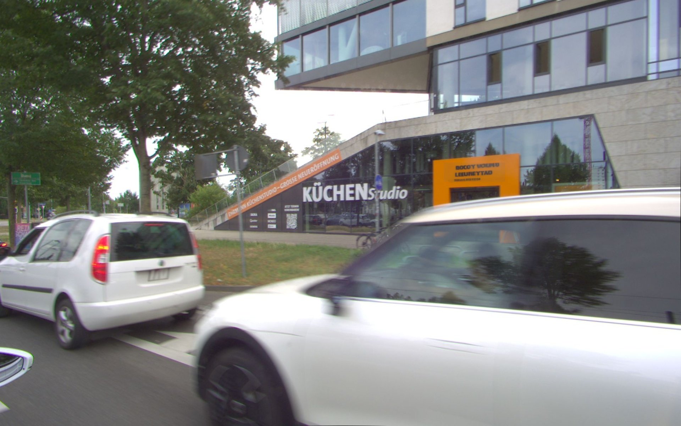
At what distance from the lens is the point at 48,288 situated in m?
4.45

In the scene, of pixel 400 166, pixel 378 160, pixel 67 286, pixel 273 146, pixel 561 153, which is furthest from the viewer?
pixel 561 153

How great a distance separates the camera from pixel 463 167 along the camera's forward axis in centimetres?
1734

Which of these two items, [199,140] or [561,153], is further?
[561,153]

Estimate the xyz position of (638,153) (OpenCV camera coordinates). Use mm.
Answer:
(12054, -2579, 14104)

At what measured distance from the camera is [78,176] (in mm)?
15134

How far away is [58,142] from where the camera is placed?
16.3m

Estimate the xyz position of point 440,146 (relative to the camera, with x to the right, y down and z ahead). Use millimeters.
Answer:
(7979, -5647, 27820)

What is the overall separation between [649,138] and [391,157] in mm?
19045

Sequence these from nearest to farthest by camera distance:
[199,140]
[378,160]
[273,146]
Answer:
[199,140] < [273,146] < [378,160]

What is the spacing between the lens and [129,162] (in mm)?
17123

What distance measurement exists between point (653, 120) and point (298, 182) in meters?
18.4

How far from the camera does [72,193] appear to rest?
41.3m

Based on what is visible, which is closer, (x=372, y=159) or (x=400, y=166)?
(x=400, y=166)

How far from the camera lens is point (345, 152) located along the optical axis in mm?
21627

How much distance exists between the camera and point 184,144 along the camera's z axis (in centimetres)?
1222

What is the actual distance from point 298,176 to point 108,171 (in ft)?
35.7

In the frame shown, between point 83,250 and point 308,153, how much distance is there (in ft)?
187

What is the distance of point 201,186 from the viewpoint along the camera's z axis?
69.5 m

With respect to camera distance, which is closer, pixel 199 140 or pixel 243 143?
pixel 243 143

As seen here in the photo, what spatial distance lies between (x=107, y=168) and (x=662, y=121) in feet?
76.8

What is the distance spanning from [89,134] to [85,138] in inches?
130

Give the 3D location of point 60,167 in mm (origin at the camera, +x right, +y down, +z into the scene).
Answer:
(-11961, -2148, 14843)
